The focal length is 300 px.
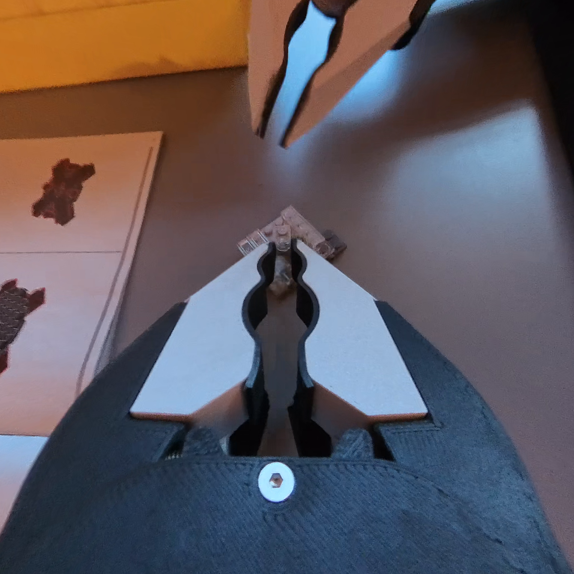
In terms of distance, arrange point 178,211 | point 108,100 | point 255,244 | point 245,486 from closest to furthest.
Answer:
point 245,486 → point 255,244 → point 178,211 → point 108,100

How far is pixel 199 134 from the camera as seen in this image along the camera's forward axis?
213 mm

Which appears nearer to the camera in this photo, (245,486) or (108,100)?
(245,486)

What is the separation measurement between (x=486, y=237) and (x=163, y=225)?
0.191 meters

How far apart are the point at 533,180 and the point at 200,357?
213 millimetres

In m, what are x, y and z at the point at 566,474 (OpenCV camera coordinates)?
(0.115, 0.077, 0.129)

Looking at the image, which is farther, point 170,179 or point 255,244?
point 170,179

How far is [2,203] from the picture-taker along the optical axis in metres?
0.204

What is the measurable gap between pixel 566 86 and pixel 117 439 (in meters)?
0.291

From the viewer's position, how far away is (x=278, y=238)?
16.9 centimetres

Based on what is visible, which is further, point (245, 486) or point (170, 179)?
point (170, 179)

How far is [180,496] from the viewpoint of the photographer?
0.165 ft

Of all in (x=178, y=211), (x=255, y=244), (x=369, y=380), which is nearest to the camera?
(x=369, y=380)

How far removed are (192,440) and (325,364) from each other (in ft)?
0.111

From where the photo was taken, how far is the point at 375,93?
213 millimetres

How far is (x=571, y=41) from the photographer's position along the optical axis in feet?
0.623

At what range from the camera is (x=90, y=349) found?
0.526 feet

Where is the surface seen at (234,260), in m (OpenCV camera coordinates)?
(-0.031, -0.016, 0.176)

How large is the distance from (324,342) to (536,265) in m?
0.148

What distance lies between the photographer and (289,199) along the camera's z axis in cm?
18.8

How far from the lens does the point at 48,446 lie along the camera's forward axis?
0.061 meters

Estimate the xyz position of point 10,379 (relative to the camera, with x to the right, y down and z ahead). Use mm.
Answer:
(-145, 48, 160)
